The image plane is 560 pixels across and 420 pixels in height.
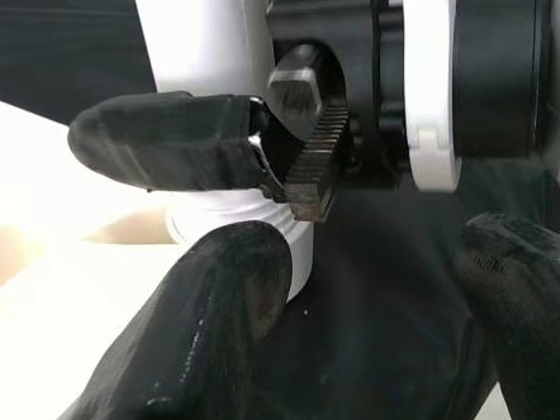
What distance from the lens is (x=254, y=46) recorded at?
0.493 feet

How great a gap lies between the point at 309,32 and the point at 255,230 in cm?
6.0

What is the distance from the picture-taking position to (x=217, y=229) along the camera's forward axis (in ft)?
0.297

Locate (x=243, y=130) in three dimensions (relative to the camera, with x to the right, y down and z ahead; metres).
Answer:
(-0.008, -0.018, 0.120)

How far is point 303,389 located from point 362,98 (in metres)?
0.126

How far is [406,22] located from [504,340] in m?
0.071

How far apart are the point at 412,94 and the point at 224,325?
72mm

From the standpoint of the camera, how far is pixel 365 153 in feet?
0.420

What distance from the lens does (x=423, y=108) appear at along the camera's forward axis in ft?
0.376

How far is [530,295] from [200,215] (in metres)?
0.119

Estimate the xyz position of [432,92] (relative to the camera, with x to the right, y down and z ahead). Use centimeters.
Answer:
(3.4, -2.6, 11.3)

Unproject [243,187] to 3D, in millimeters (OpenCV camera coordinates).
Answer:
(-9, -6, 130)

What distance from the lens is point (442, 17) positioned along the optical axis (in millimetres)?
108

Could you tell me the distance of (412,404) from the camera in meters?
0.194

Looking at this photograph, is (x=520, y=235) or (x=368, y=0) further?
(x=368, y=0)

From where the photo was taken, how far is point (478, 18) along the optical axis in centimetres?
11.1

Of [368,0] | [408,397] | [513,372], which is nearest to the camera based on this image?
[513,372]

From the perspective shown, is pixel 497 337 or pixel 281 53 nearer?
pixel 497 337

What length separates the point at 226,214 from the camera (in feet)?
0.551

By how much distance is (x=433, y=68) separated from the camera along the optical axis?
0.112 metres

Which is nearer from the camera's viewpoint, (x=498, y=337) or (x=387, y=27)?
(x=498, y=337)

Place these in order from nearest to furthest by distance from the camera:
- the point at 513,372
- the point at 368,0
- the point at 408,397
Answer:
1. the point at 513,372
2. the point at 368,0
3. the point at 408,397

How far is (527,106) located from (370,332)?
0.432 feet
